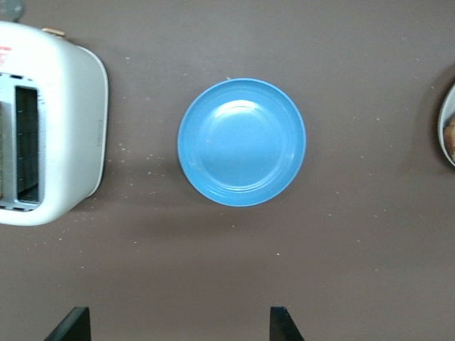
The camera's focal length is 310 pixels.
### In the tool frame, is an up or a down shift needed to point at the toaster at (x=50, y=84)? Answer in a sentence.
To aim directly at the toaster at (x=50, y=84), the end effector must shift, in its own frame, up.

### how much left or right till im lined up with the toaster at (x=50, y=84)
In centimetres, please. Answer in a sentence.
The side-to-side move that centers the gripper on the toaster at (x=50, y=84) is 14.8 centimetres to the left.

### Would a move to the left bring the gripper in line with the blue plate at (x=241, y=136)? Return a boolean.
false

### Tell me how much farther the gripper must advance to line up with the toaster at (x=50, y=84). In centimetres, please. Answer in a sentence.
The toaster at (x=50, y=84) lies ahead of the gripper tips, along the gripper axis, by 17.5 centimetres.

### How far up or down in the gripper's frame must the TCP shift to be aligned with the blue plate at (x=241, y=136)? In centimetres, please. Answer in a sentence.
The up/down move of the end effector in its own frame that lines it up with the blue plate at (x=241, y=136) is 12.8 centimetres up.

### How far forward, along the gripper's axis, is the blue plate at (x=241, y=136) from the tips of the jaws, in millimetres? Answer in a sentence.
Measured along the approach axis, the fingertips are short of the blue plate at (x=241, y=136) by 347 millimetres.

